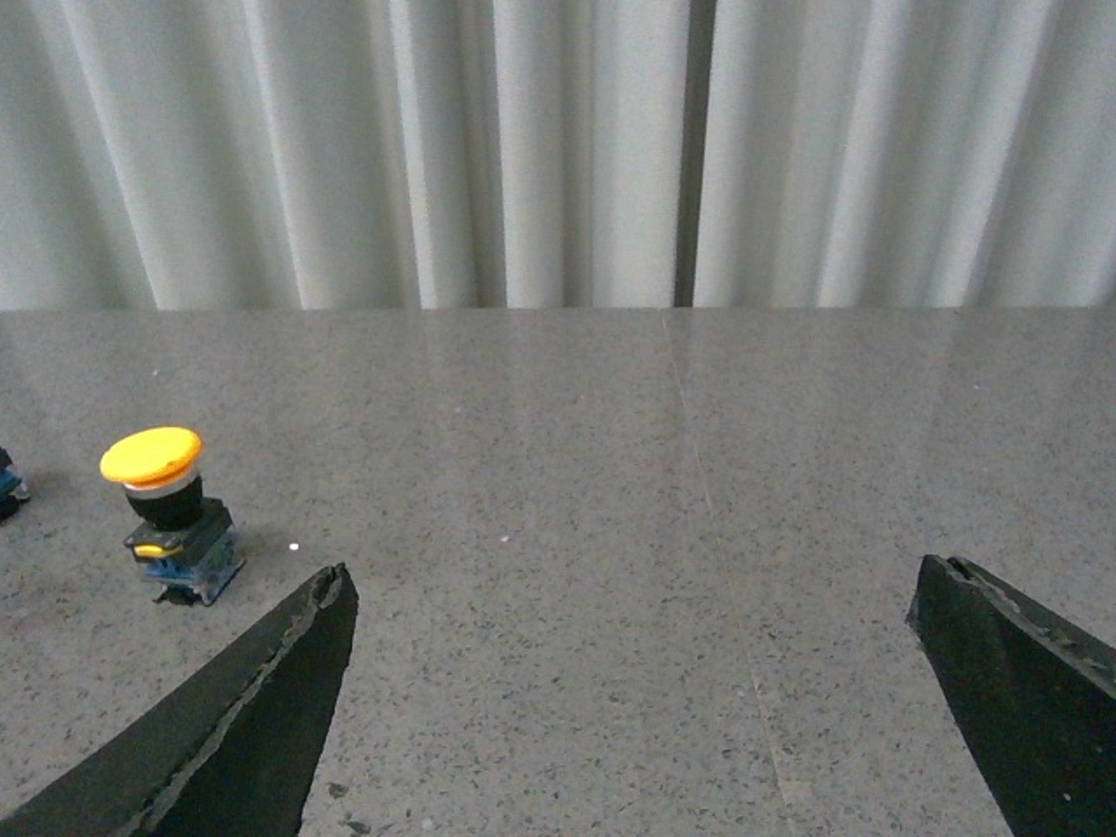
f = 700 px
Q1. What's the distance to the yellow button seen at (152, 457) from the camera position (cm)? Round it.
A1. 29

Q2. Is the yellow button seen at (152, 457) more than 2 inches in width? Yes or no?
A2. no

